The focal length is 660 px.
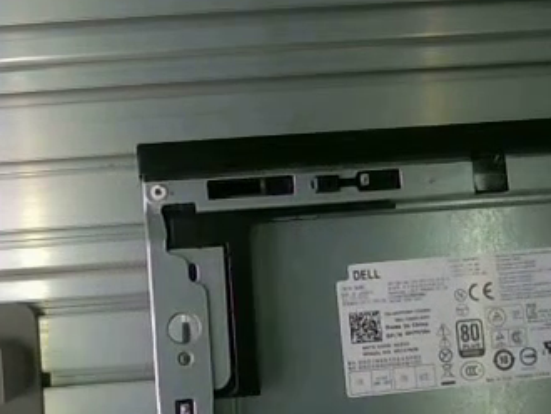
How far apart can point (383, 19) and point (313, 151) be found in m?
0.22

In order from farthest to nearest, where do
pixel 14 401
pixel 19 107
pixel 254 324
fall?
pixel 19 107
pixel 14 401
pixel 254 324

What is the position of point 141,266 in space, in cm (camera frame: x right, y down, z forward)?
(-7.5, 3.3, 36.2)

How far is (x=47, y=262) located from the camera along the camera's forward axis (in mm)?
354

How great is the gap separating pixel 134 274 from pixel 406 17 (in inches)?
8.52

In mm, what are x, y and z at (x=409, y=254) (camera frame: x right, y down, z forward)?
(43, 16, 222)

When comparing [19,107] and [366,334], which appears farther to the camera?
[19,107]

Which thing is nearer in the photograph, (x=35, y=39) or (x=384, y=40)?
(x=35, y=39)

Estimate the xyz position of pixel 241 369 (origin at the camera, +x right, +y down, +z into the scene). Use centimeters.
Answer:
(-1.0, 4.9, 19.8)

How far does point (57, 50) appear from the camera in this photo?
0.37 metres

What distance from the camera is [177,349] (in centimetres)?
19.3

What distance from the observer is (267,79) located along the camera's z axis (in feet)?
1.27

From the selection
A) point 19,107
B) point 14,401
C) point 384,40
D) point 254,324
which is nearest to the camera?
point 254,324

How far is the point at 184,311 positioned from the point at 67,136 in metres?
0.20

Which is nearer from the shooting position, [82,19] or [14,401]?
[14,401]

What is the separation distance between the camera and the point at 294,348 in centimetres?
21.2

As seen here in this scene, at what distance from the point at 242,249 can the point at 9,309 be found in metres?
0.20

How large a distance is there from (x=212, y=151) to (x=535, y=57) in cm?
27.7

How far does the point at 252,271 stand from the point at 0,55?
23.7 centimetres

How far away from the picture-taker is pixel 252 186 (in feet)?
0.68

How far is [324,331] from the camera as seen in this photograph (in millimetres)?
215

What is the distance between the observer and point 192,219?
20.2 centimetres

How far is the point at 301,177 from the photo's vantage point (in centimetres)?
21.0
